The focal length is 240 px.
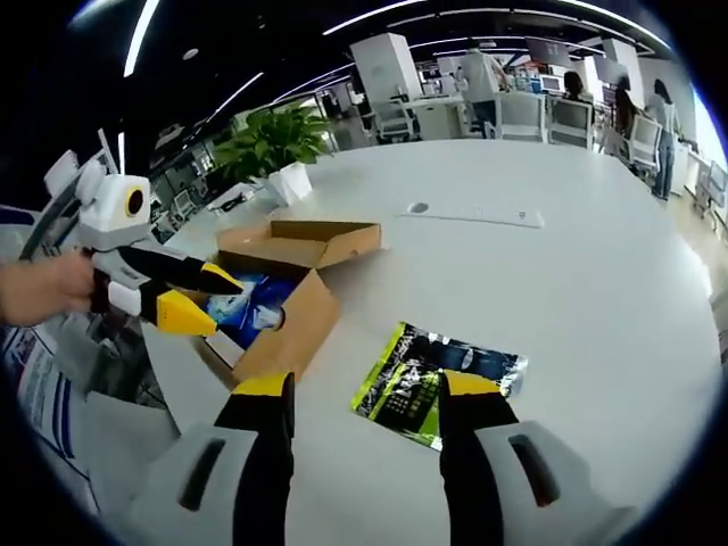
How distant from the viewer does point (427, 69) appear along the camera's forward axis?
4.168 metres

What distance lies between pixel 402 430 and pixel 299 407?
0.123 meters

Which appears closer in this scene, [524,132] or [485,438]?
[485,438]

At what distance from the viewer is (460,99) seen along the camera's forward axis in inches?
88.63

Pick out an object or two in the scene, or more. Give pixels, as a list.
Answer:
- counter [592, 283]
- open shoe box [283, 303]
- pouch [437, 380]

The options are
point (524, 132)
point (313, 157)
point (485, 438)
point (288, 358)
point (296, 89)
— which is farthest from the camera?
point (296, 89)

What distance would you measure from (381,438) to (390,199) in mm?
494

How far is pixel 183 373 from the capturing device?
32.2 cm

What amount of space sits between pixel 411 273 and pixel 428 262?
3.4cm

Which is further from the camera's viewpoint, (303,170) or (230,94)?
(230,94)

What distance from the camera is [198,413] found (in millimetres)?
253

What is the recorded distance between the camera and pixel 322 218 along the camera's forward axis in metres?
0.584

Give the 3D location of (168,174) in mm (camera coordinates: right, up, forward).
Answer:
(-5231, 2522, 4397)

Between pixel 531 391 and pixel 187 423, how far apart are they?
1.542ft

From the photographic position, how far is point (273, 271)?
339mm

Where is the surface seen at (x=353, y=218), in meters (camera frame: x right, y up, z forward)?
(-0.028, 0.114, 0.537)

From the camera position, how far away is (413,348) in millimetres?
259

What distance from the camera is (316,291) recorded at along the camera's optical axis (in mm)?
281
